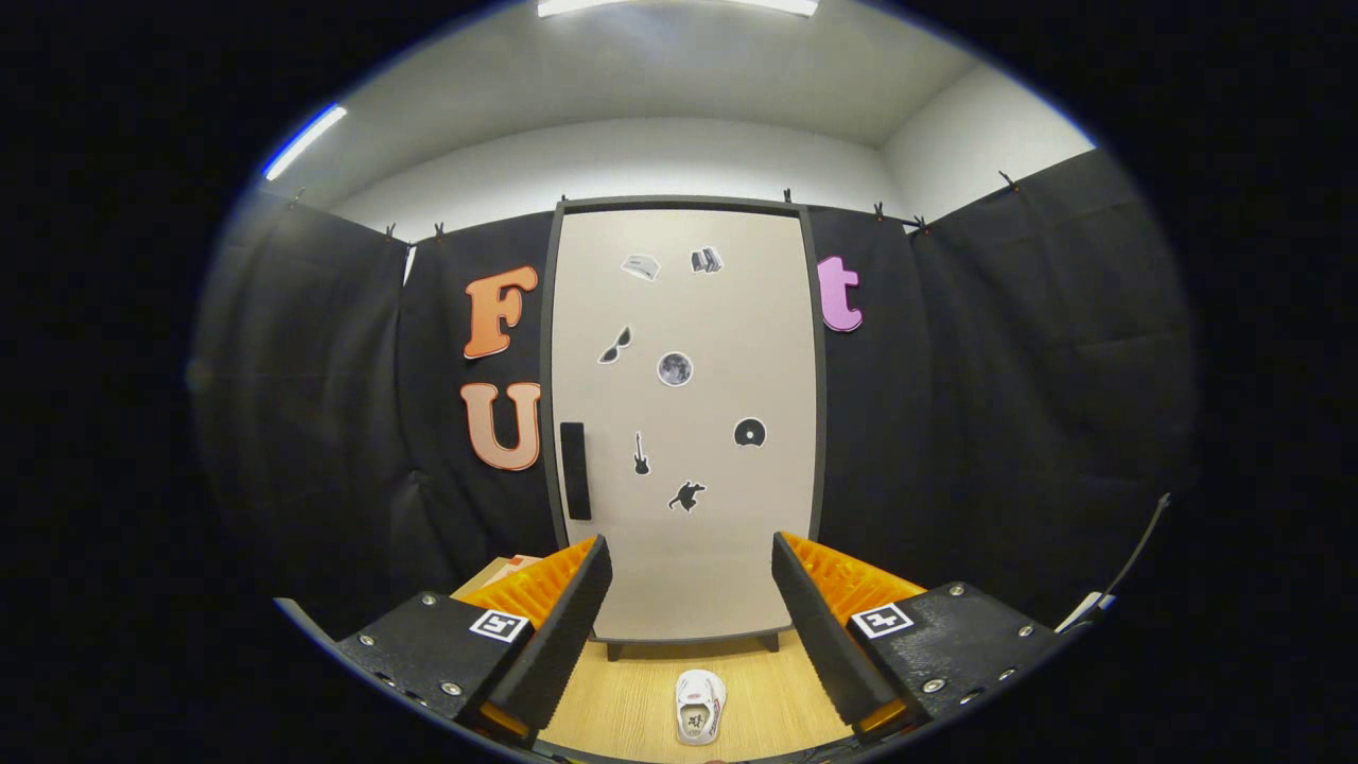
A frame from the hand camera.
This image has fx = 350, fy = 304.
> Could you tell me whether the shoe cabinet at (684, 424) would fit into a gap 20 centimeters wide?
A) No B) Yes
A) No
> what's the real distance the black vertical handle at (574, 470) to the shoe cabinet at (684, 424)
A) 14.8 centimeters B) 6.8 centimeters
A) 14.8 centimeters
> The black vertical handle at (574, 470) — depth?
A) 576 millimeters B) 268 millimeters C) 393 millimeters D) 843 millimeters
C) 393 millimeters
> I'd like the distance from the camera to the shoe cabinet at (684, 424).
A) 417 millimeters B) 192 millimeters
A) 417 millimeters
